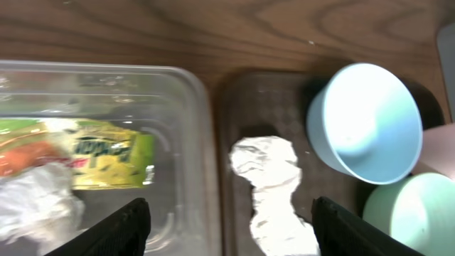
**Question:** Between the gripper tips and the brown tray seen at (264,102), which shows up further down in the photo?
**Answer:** the gripper tips

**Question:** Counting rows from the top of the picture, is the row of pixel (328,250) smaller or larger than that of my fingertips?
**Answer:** larger

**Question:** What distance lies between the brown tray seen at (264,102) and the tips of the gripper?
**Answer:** about 17.2 centimeters

